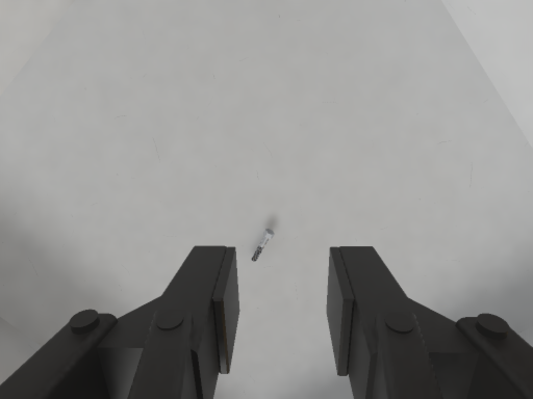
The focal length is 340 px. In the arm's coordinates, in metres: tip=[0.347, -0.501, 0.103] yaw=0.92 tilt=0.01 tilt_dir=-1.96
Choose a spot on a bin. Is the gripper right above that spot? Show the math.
Bin: pixel (259, 151)
Spot straight below the gripper: (284, 182)
Gap right in the picture ≈ -0.012 m
Gap up in the picture ≈ 0.015 m
Picture right, in the arm's axes = (cos(yaw), sin(yaw)) = (cos(0.92), sin(0.92)) = (0.606, 0.796)
Picture up, in the arm's axes = (-sin(yaw), cos(yaw)) = (-0.796, 0.606)
Move = gap right × picture right + gap up × picture up = -0.012 × (0.606, 0.796) + 0.015 × (-0.796, 0.606) = (-0.019, 0.000) m
Target = tip + move = (0.347, -0.501) + (-0.019, 0.000) = (0.328, -0.501) m
Length of the move = √((-0.019)² + 0.000²) = 0.019 m
Lined up (within 0.02 m)? 0.019 < 0.02, so yes
